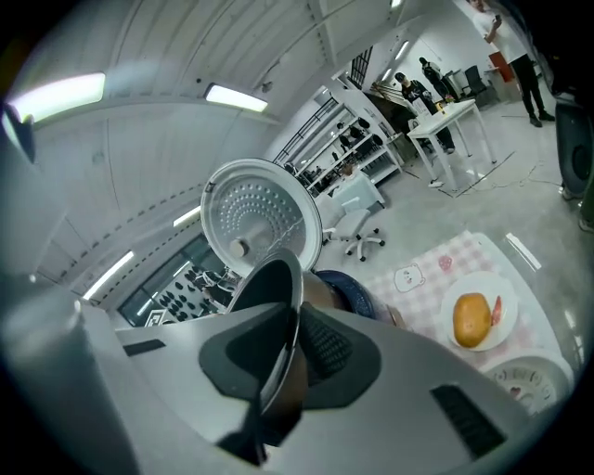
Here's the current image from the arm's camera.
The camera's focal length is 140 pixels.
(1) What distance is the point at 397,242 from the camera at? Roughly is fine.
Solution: 1.4 m.
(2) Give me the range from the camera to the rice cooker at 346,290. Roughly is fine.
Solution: 0.2 m.
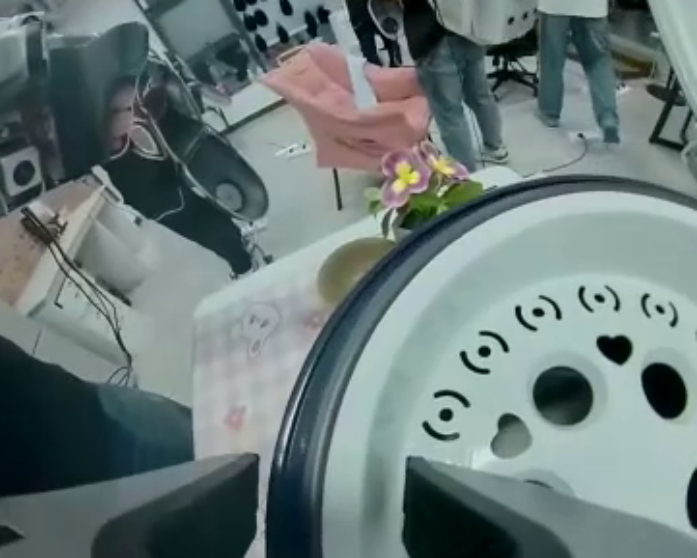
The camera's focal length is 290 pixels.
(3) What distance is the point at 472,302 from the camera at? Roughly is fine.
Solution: 0.1 m.
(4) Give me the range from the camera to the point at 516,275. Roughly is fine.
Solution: 0.1 m.
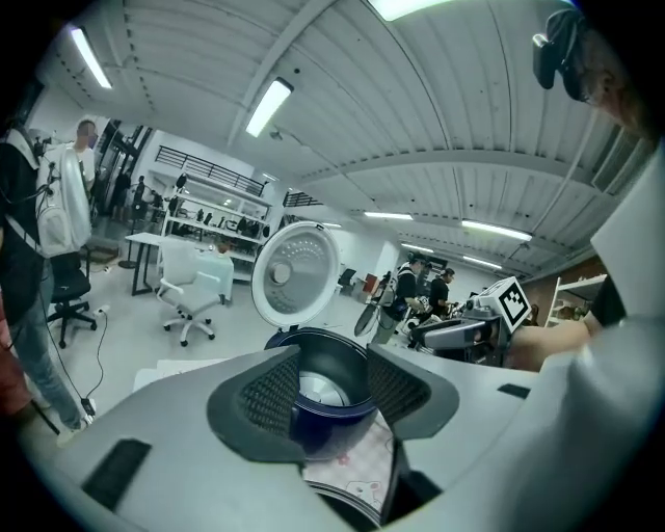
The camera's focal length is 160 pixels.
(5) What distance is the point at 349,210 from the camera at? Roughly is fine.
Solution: 4.8 m.
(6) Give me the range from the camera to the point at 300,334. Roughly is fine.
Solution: 0.4 m.
